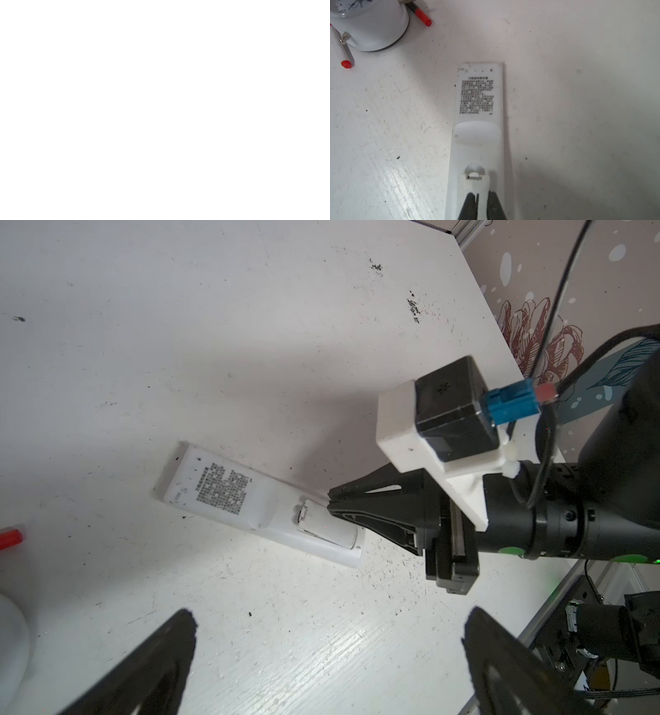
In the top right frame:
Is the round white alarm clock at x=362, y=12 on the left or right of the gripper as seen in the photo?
Left, as far as I can tell.

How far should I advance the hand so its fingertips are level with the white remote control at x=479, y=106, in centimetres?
8 cm along the approach axis.

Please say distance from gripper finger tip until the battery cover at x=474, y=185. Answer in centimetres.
3 cm in a straight line.

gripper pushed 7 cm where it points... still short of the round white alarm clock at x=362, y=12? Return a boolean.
True

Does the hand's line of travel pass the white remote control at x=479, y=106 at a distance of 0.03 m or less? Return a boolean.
True

